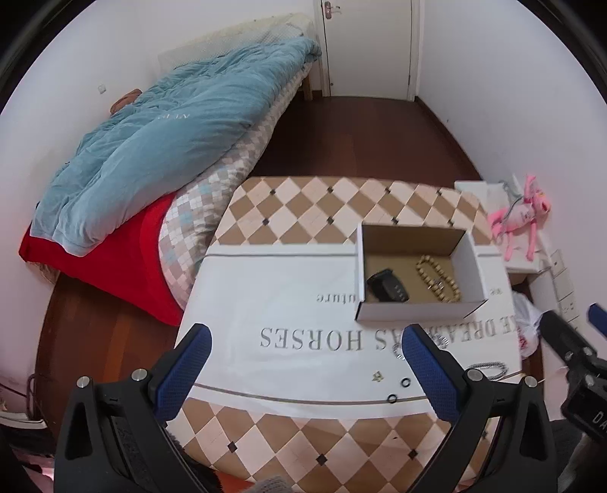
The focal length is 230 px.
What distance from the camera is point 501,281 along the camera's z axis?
0.31 metres

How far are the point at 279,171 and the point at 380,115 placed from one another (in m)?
1.08

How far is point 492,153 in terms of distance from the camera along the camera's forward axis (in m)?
0.83

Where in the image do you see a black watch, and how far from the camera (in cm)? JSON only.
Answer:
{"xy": [388, 286], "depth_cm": 27.6}

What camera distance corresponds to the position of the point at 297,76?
1107 mm

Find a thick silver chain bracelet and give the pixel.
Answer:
(489, 366)

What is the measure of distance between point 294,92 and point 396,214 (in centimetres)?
107.2

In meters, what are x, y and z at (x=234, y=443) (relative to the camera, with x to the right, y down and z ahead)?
(-0.096, 0.252, 0.231)

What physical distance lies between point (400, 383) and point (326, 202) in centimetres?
34.5

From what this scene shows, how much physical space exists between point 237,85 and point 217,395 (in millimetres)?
796

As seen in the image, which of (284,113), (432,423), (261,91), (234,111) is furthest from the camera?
(284,113)

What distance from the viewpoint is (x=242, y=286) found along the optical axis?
0.37 m

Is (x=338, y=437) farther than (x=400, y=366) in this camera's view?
No

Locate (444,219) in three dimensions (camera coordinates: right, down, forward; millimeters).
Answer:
(276, -75, 398)

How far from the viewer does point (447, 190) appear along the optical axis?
440 mm

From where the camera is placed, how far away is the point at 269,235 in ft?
1.37

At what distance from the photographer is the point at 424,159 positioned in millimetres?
1226

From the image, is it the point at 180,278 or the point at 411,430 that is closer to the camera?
the point at 411,430

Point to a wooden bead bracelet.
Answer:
[440, 277]

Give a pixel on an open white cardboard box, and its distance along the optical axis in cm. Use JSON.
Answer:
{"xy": [417, 313], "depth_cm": 27.3}

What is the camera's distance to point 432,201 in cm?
42.5
